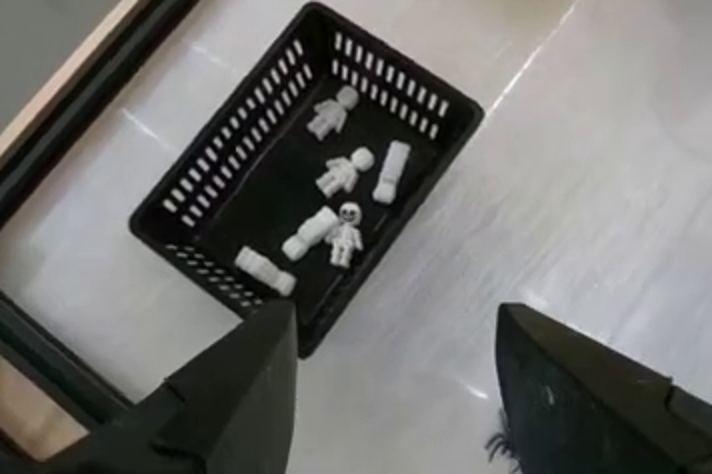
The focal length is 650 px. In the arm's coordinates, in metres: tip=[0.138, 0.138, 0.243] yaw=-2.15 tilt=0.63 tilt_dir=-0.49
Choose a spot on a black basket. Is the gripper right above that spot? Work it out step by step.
Black basket: at (219, 169)
Where the gripper would land: (393, 381)
Offset right in the picture ≈ -0.092 m
Offset up in the picture ≈ 0.113 m
Picture right, in the arm's axes = (cos(yaw), sin(yaw)) = (cos(-2.15), sin(-2.15)) = (-0.547, -0.837)
Picture up, in the arm's axes = (-sin(yaw), cos(yaw)) = (0.837, -0.547)
Move = offset right × picture right + offset up × picture up = -0.092 × (-0.547, -0.837) + 0.113 × (0.837, -0.547) = (0.145, 0.015) m
Goal = tip + move = (0.138, 0.138) + (0.145, 0.015) = (0.283, 0.153) m
Length of the move = √(0.145² + 0.015²) = 0.146 m
Lined up (within 0.02 m)? 0.146 ≥ 0.02, so no
